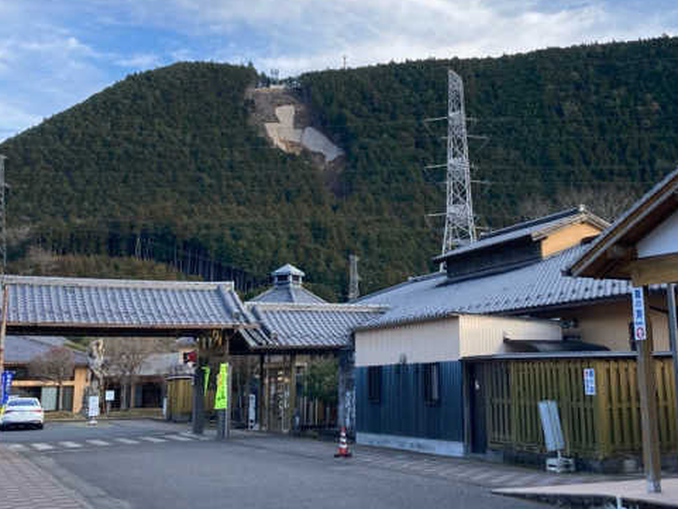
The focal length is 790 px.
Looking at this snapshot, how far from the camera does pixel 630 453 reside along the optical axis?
1458 cm

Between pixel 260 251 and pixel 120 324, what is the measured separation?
5062 cm

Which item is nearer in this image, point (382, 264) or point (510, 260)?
point (510, 260)

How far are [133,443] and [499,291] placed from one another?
39.1 ft

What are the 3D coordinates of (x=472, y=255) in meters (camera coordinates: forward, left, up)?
(28.09, -4.78, -0.05)

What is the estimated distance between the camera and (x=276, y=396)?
29508 millimetres

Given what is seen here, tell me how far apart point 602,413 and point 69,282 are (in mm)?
19099

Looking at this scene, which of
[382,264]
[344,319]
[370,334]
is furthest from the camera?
[382,264]

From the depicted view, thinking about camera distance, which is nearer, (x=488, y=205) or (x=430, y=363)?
(x=430, y=363)

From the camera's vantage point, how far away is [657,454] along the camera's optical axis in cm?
1038

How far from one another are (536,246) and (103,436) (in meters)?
16.1

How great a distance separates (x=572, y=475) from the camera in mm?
14257

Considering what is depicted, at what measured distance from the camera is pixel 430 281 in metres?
32.5

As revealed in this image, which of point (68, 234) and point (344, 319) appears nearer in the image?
point (344, 319)

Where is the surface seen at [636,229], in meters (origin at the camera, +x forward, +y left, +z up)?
(9.95, -3.84, 0.32)

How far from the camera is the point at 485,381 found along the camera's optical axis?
58.0 feet

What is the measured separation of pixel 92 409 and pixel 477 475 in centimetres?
2482

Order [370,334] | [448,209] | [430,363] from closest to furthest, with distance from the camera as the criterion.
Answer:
[430,363], [370,334], [448,209]

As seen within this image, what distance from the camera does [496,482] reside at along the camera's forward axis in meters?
13.7

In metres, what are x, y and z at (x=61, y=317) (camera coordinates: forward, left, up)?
(25.63, 8.49, -1.90)

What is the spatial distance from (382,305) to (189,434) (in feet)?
26.7

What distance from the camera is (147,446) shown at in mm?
23873

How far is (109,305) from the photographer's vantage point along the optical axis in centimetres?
2706
